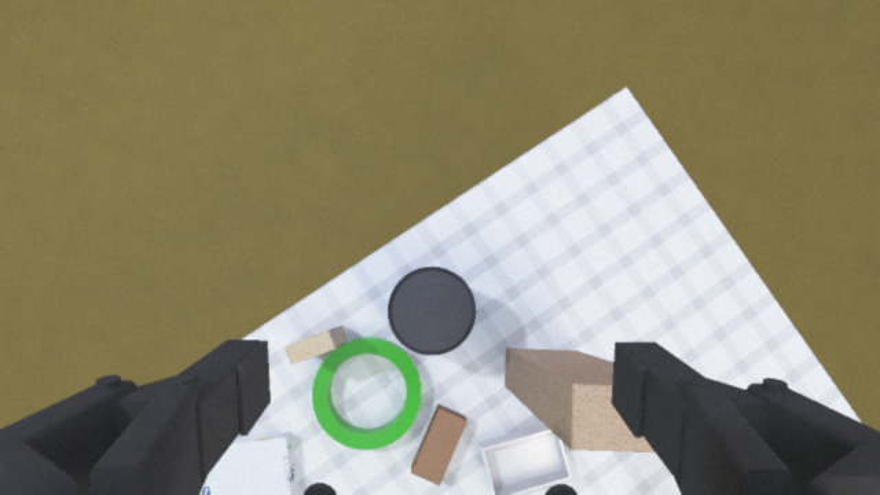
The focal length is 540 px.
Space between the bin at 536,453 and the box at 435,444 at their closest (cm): 2.3
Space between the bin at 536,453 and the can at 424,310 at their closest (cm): 10.7
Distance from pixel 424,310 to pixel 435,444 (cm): 15.6
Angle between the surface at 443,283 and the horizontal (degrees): 0
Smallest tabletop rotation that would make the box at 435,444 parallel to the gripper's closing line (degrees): 66
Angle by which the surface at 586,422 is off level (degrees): 0
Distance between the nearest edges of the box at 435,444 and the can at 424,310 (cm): 5.9
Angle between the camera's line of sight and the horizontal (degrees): 84
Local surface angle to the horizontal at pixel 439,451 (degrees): 0
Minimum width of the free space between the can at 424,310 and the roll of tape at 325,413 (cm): 1.1
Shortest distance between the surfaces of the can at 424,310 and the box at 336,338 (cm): 5.0
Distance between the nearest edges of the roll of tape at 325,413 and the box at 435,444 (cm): 1.6
